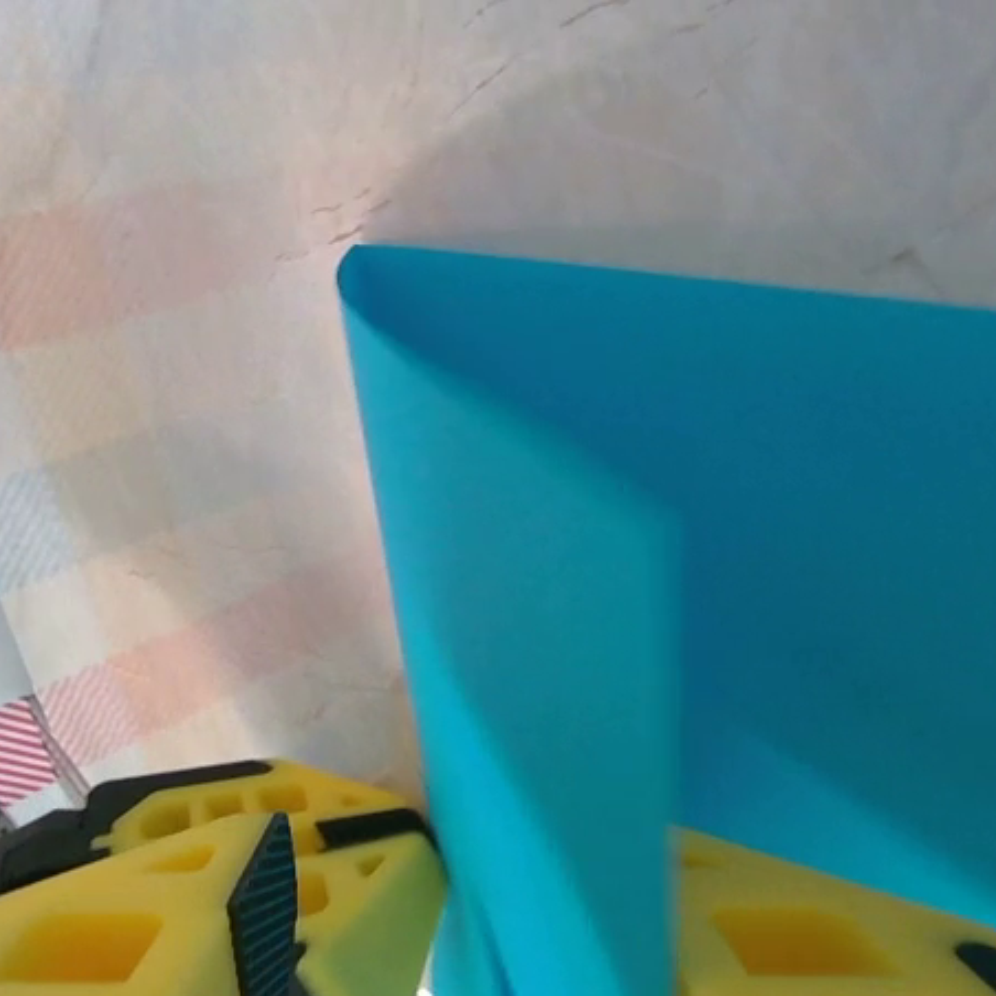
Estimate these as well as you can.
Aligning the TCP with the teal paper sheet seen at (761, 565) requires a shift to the right.
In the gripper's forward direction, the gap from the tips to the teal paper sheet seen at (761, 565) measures 12 millimetres.
